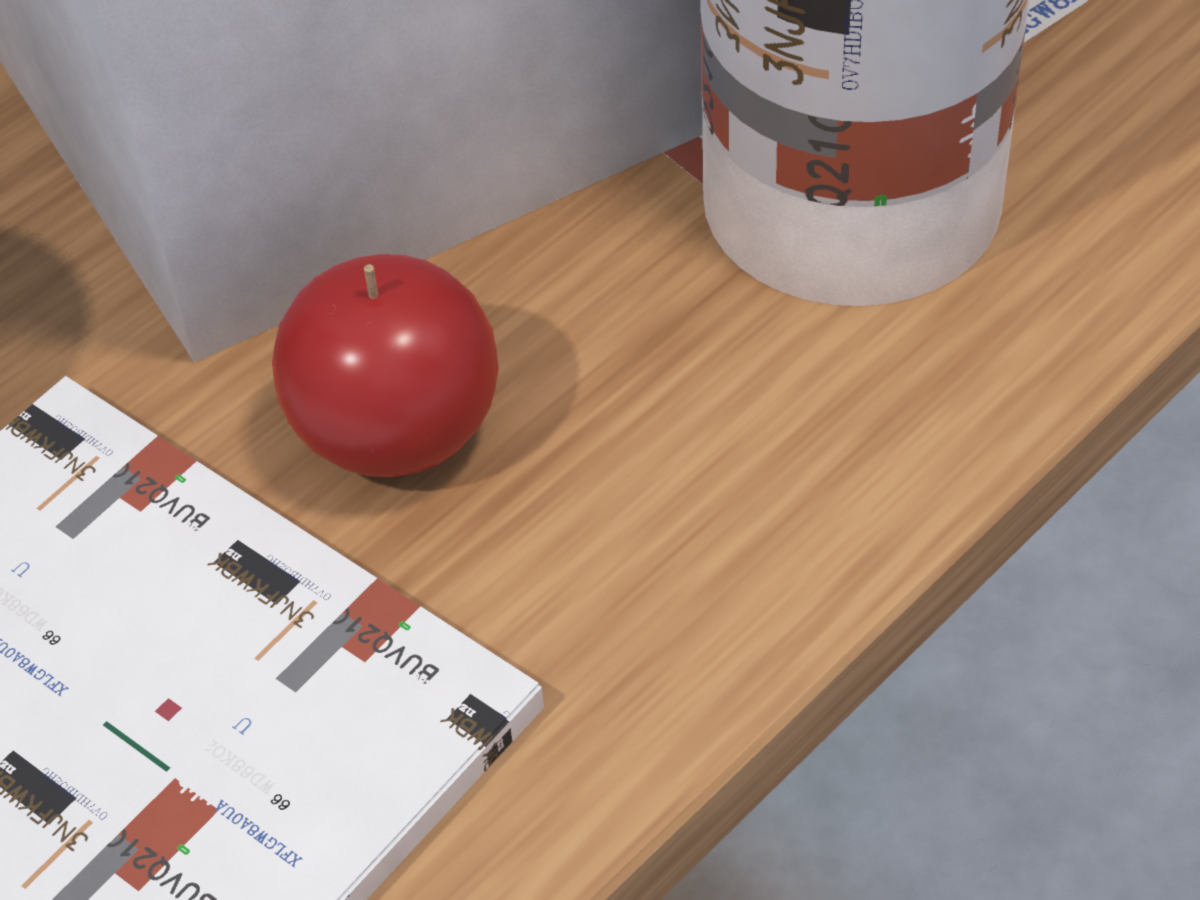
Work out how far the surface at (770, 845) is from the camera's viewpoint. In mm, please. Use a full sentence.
In this image, the depth of the surface at (770, 845) is roughly 1343 millimetres.
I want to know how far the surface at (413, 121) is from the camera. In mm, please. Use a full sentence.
The surface at (413, 121) lies at roughly 646 millimetres from the camera.
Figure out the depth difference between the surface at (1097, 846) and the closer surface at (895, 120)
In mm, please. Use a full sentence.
Measured from the camera, the surface at (1097, 846) sits behind the surface at (895, 120) by 721 millimetres.
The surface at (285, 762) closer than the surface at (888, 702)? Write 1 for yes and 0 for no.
1
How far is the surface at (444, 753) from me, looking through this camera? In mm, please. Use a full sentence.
From where the picture was taken, the surface at (444, 753) is about 570 millimetres away.
